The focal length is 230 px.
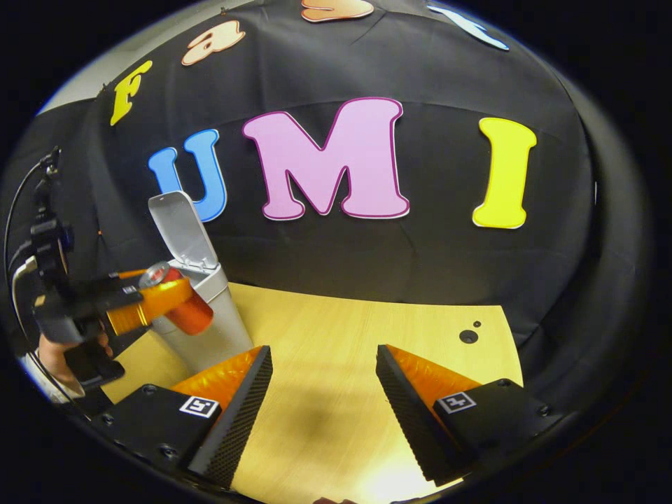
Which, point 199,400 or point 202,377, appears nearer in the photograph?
point 199,400

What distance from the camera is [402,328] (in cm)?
56.2

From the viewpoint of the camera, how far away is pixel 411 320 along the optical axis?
1.914 feet

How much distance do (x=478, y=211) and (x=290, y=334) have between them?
0.60 m

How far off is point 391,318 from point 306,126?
0.60 metres

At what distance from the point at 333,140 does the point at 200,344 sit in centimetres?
55.7

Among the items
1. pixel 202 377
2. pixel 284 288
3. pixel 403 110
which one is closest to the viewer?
pixel 202 377

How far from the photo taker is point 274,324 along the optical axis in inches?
24.76

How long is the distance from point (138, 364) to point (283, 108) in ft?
3.16

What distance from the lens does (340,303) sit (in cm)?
69.3

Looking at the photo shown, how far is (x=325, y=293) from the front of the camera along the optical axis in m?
0.72

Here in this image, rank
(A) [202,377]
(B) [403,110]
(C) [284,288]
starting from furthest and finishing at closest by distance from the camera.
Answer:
(C) [284,288] → (B) [403,110] → (A) [202,377]

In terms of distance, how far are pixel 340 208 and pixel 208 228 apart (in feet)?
1.62

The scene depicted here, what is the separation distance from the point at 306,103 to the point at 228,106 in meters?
0.23

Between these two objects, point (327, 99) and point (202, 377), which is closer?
point (202, 377)

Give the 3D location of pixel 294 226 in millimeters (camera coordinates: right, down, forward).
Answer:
(-110, -78, 589)

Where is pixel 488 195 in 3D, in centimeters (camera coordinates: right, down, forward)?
(33.2, -13.7, 38.5)

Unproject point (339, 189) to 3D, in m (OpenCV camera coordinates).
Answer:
(0.009, -0.161, 0.491)

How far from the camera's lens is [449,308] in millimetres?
601

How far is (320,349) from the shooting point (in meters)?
0.53

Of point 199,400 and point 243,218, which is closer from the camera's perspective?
point 199,400

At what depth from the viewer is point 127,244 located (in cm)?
71.6

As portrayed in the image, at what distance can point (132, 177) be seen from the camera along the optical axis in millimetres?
629
